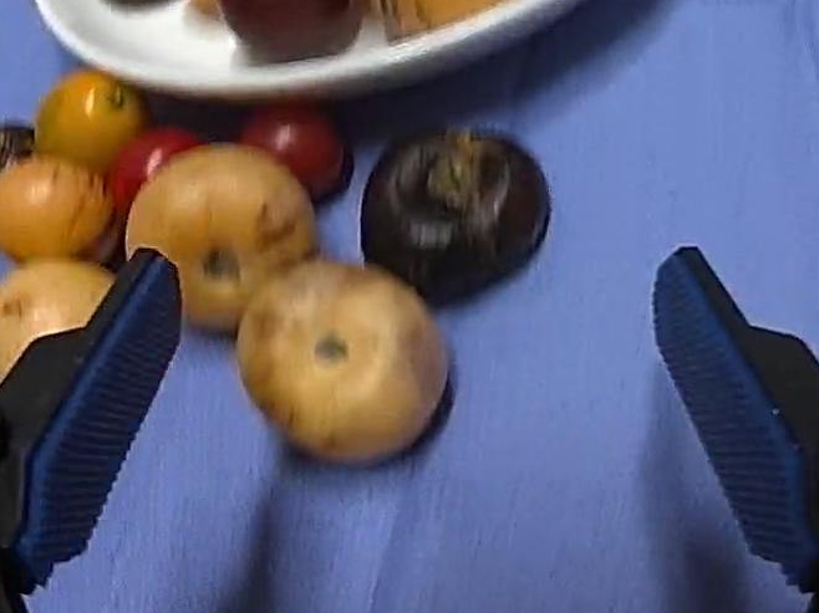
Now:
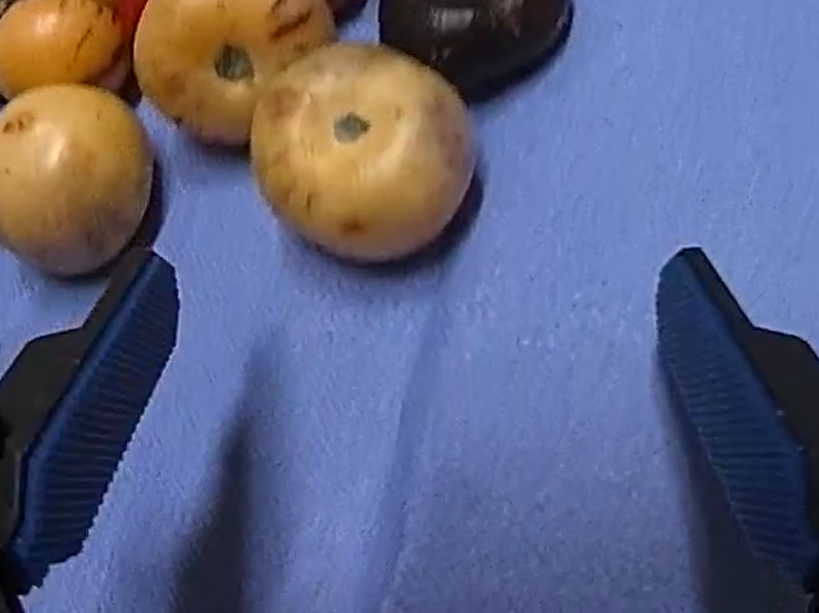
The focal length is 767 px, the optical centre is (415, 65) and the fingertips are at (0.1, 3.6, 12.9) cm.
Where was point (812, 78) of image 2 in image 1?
[776, 291]
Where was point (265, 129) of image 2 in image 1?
[251, 344]
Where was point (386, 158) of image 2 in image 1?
[363, 384]
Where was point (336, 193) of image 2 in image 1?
[316, 414]
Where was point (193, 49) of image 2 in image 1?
[182, 250]
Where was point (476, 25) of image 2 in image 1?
[453, 244]
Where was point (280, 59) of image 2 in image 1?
[265, 266]
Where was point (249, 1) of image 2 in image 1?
[236, 211]
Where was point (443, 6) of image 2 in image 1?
[423, 221]
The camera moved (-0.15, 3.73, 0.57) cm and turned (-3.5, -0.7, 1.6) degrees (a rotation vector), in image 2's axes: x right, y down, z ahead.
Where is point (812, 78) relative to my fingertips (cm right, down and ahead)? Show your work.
In image 1: (776, 291)
Lens distortion: too large to triangulate
Depth ≈ 15.3 cm
Right of the camera ≈ 8.8 cm
Down from the camera ≈ 0.3 cm
Offset = (right, down, depth) - fingertips = (8.8, 0.3, 15.3) - (0.1, 3.6, 12.9) = (8.7, -3.3, 2.4) cm
If I closed now, would that point be between the fingertips? no
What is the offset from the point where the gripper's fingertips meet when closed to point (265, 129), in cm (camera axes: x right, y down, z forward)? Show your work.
In image 1: (251, 344)
Lens distortion: too large to triangulate
Depth ≈ 14.6 cm
Right of the camera = (x - centre x) × depth / focal length = (265 - 415) × 14.6 / 767 = -2.9 cm
Down from the camera = (y - centre y) × depth / focal length = (129 - 65) × 14.6 / 767 = 1.2 cm
Offset = (right, down, depth) - fingertips = (-2.9, 1.2, 14.6) - (0.1, 3.6, 12.9) = (-3.0, -2.4, 1.7) cm
If I closed now, would that point be between the fingertips? no
